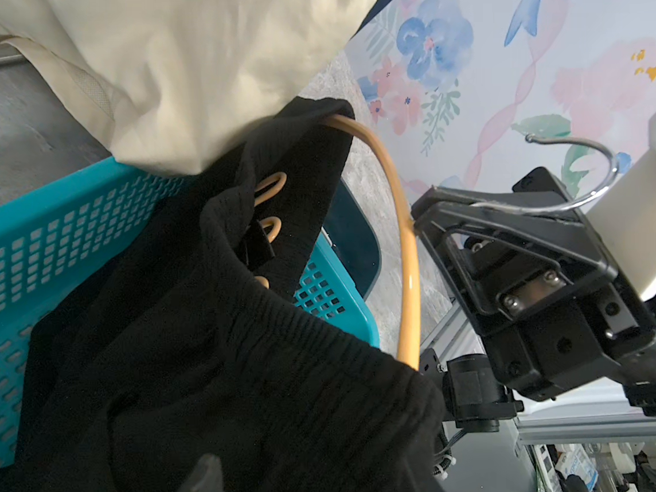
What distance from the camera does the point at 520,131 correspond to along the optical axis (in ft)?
2.26

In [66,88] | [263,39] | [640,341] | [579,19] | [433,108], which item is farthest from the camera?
[433,108]

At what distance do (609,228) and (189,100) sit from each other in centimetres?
24.6

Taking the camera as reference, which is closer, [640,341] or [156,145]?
[640,341]

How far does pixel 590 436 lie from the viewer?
0.72 meters

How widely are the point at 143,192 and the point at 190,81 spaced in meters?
0.10

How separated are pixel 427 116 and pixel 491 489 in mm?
649

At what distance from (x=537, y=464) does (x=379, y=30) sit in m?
0.90

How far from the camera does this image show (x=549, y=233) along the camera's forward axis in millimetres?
171

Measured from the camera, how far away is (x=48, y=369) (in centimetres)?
25.2

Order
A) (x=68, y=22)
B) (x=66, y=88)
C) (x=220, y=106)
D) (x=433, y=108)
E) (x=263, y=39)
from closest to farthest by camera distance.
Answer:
(x=263, y=39) → (x=220, y=106) → (x=68, y=22) → (x=66, y=88) → (x=433, y=108)

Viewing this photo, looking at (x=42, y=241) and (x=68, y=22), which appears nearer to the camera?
(x=42, y=241)

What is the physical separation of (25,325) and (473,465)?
2.179ft

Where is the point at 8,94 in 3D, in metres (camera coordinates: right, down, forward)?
(-0.263, -0.117, 0.312)

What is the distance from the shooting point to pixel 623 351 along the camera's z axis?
0.17m

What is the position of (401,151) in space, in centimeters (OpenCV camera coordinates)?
(15.3, -18.7, 82.1)

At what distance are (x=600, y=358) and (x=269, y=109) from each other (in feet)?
0.71

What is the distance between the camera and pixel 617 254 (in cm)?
19.1

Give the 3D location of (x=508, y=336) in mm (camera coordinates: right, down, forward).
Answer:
(90, 43, 195)

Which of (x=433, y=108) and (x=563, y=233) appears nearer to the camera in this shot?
(x=563, y=233)

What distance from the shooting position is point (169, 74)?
0.25 metres

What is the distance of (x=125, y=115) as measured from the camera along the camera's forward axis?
271 mm

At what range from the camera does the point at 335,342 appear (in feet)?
0.41
